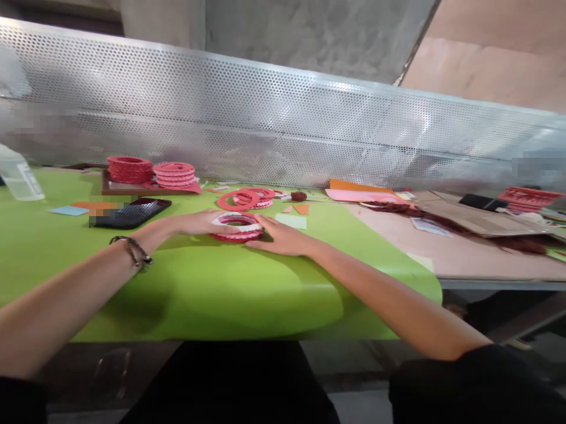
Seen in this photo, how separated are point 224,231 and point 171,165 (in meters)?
0.441

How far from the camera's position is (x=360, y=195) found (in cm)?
77.1

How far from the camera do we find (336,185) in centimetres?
85.8

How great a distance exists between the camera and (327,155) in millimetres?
936

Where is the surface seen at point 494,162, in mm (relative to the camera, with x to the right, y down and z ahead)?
(1011, -319, 1019)

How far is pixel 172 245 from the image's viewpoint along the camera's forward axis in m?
0.283

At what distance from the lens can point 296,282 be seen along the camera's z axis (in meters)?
0.264

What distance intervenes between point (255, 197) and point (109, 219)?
321 mm

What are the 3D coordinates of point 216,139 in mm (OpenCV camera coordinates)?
(-369, -527, 991)

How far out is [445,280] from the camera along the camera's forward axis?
1.117 ft

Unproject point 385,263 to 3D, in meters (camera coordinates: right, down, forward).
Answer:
(0.179, 0.121, 0.355)

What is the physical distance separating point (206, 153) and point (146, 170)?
1.927ft

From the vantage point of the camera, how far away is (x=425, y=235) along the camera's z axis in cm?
51.7

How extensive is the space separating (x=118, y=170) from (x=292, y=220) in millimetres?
542

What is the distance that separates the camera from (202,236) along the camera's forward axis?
1.070 feet

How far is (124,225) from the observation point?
1.024 feet

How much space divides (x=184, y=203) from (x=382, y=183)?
2.979 ft
